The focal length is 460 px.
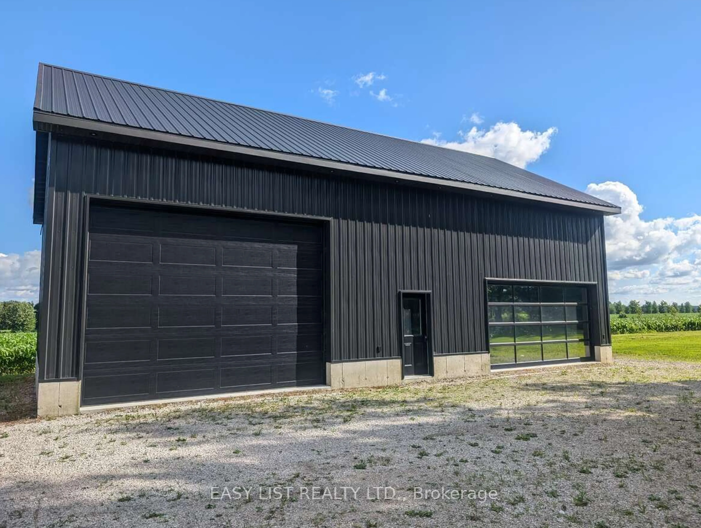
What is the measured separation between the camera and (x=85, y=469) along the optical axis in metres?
5.07

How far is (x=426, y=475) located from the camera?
4671 millimetres

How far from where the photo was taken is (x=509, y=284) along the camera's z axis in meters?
13.3

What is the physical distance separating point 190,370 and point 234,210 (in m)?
3.32

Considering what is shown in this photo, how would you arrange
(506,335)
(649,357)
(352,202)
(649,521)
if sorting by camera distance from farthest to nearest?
1. (649,357)
2. (506,335)
3. (352,202)
4. (649,521)

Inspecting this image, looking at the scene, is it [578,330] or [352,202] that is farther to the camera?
[578,330]

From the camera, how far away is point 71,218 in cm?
809

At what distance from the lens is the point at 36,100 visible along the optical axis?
329 inches

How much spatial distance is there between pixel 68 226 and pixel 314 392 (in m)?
5.62

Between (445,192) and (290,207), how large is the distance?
445 cm

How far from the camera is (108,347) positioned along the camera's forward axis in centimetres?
836

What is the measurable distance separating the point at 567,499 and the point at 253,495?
2.79 metres

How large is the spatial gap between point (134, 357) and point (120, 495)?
184 inches

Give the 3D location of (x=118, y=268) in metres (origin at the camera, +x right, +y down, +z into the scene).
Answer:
(-4.32, 0.09, 8.59)

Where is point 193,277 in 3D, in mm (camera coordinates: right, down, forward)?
(-3151, 265, 9243)

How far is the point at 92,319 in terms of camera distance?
8.28 metres

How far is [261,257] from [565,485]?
23.8 feet

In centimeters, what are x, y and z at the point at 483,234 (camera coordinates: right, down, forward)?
(373, -84, 1284)

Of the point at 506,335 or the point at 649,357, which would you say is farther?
the point at 649,357

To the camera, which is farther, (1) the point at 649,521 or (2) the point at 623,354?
(2) the point at 623,354

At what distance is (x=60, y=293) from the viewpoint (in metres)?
7.90

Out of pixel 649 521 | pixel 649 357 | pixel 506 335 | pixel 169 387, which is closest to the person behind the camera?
pixel 649 521

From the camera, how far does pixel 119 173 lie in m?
8.54
